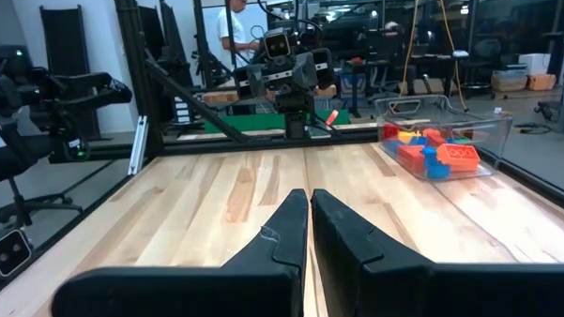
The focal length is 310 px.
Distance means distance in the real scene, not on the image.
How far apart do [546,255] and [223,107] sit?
1.693m

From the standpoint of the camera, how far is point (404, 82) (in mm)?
4355

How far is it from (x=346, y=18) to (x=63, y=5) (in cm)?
383.2

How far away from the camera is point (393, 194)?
505 millimetres

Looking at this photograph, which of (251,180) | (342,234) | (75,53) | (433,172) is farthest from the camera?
(75,53)

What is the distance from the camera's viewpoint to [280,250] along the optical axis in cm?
6.4

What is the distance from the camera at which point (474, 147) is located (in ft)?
1.882

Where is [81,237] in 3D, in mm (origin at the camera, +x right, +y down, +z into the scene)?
(-297, 117, 452)

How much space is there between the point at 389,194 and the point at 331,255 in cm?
45.8

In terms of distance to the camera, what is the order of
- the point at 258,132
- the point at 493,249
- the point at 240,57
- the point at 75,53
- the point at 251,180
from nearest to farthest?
the point at 493,249 < the point at 251,180 < the point at 258,132 < the point at 240,57 < the point at 75,53

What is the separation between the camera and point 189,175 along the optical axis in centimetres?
65.0

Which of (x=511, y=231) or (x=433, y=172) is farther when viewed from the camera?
(x=433, y=172)

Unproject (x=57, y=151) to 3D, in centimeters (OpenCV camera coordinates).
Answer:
(-58.7, -1.8, 79.7)

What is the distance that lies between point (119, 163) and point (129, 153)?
0.157 feet

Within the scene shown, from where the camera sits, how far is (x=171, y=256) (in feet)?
1.307

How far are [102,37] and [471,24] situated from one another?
5184mm

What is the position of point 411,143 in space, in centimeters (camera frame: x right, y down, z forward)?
(27.1, -3.2, 63.3)

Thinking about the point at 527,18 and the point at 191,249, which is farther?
the point at 527,18

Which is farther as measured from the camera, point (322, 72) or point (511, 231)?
point (322, 72)

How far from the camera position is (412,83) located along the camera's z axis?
4487 millimetres

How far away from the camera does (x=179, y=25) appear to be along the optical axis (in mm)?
4273

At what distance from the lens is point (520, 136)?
10.678ft

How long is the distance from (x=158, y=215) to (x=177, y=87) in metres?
0.347
